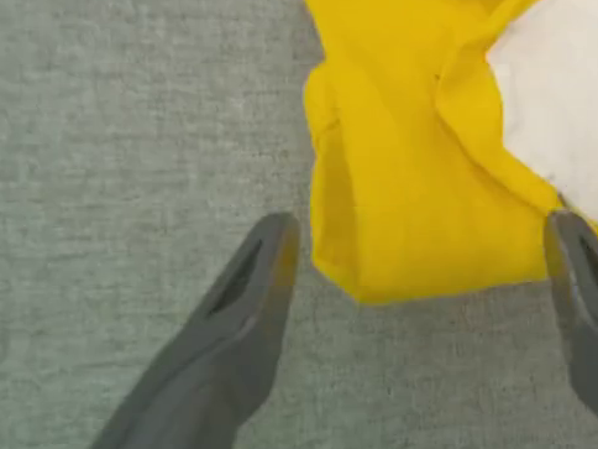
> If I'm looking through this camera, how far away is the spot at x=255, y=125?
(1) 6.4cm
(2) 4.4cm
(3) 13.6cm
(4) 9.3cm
3
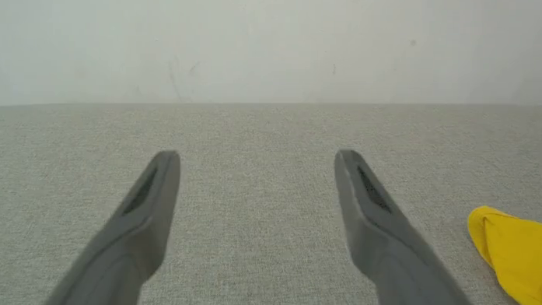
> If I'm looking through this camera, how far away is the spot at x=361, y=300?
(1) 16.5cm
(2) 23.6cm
2
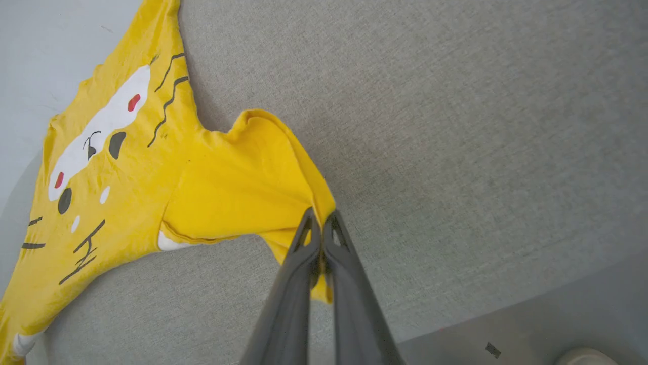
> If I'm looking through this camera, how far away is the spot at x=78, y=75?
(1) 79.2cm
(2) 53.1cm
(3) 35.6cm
2
